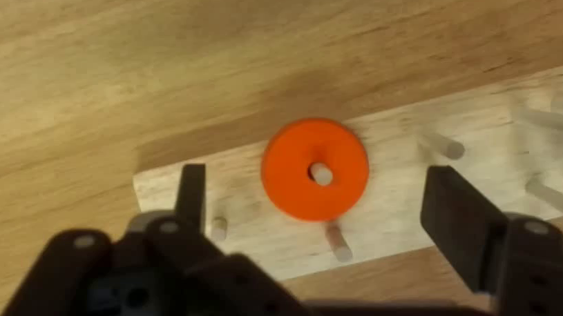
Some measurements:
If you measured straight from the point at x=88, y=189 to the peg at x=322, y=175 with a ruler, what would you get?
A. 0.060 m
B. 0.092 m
B.
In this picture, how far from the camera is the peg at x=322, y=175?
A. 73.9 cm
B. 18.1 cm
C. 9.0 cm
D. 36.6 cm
B.
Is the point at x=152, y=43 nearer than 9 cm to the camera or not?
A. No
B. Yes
A.
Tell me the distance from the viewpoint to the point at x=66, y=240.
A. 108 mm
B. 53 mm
A.
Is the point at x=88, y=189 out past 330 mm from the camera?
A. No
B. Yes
A.
